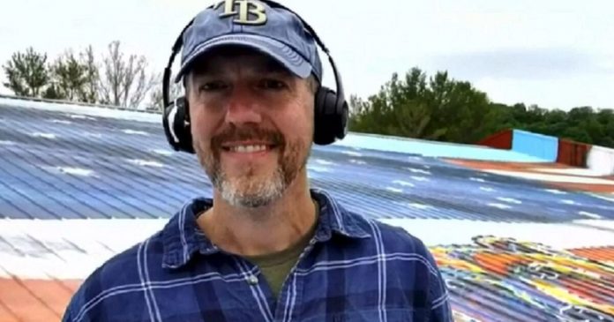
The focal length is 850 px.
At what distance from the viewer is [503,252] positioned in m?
6.30

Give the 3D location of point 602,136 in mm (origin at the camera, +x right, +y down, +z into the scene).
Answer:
(9532, -796, 27297)

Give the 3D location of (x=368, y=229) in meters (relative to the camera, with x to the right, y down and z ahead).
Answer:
(0.11, 0.13, 1.55)

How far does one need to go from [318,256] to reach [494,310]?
349 cm

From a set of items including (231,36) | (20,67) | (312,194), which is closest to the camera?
(231,36)

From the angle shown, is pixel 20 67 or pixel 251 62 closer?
pixel 251 62

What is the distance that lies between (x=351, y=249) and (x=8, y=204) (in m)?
4.80

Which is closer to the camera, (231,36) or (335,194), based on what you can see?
(231,36)

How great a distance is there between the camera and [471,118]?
32.0 meters

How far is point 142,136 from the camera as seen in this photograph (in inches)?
432

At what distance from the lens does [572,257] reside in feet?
21.4

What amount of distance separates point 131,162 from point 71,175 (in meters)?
1.27

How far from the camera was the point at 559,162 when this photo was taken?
53.4ft

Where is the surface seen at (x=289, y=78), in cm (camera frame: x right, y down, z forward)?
(-3, -14, 139)

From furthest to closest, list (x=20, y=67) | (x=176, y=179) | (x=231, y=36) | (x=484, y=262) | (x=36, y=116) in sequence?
(x=20, y=67)
(x=36, y=116)
(x=176, y=179)
(x=484, y=262)
(x=231, y=36)

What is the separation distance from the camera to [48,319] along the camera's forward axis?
3.73 m

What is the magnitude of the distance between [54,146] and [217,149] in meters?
7.79

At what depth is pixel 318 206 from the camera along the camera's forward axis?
156cm

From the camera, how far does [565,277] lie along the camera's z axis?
570 centimetres

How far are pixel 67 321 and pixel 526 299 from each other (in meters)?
4.02

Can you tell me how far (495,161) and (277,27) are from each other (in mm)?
14117

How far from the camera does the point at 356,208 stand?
24.4 feet
